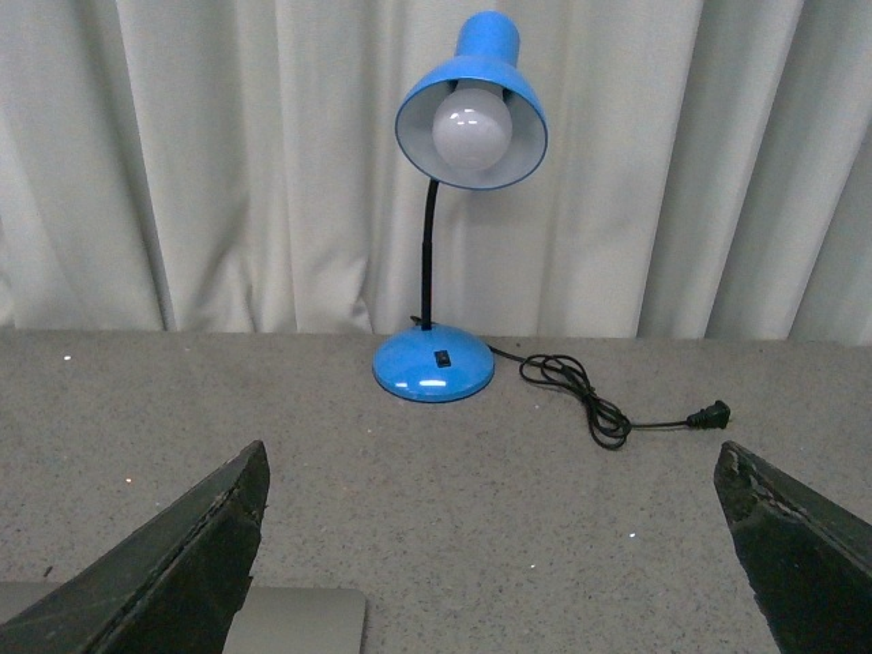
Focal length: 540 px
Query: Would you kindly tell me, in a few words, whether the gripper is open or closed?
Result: It is open.
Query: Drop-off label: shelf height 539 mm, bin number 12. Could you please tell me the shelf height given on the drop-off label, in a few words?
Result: 539 mm
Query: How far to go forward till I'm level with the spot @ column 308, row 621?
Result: roughly 13.5 centimetres
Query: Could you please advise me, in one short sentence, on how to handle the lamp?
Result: Grip it by its sturdy base or neck and avoid pressing on the bulb.
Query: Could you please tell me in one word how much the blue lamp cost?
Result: Unknown
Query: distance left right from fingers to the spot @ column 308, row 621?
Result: 9.3 centimetres to the left
